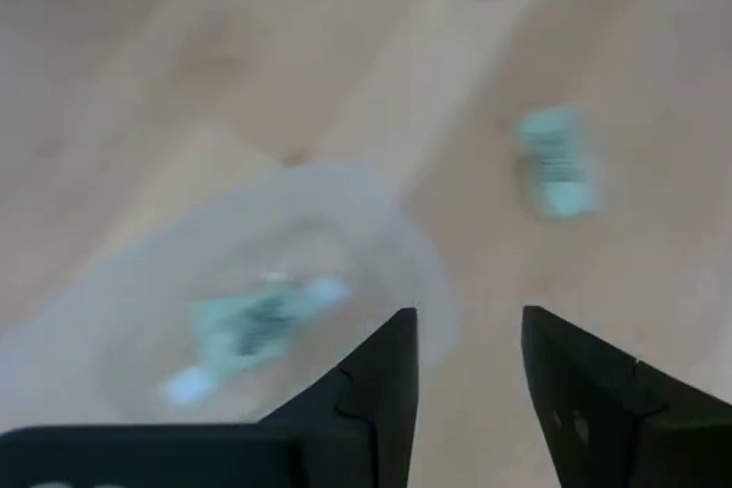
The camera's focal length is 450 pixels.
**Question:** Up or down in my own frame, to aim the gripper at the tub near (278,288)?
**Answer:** down

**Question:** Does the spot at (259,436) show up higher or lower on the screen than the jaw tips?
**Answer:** lower

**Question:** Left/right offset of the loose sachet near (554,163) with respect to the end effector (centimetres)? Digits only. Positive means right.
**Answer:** +6.1

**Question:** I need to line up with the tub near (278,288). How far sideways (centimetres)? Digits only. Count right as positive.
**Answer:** -7.6

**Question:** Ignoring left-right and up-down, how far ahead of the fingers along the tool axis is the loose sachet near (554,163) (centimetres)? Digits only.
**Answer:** 15.2

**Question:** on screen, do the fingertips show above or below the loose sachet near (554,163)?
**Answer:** below

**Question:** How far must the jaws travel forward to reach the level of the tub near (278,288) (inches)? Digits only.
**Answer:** 3.3

